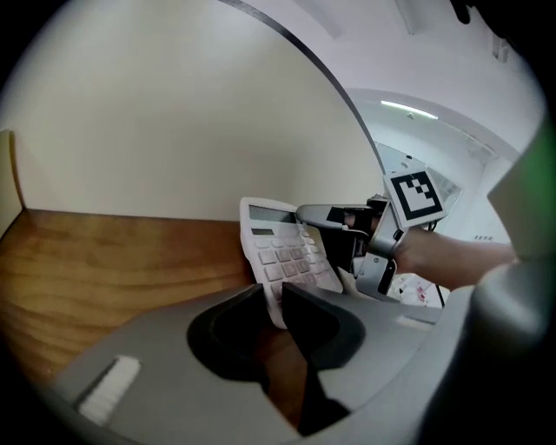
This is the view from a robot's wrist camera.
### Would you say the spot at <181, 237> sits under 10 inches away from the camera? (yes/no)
yes

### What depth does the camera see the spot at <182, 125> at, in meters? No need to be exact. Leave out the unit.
0.10

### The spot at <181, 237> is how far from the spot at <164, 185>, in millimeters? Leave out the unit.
62

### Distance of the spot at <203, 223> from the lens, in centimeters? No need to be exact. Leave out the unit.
16

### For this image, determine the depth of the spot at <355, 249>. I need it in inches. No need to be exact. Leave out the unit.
7

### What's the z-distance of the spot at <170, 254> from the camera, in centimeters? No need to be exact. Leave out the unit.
11

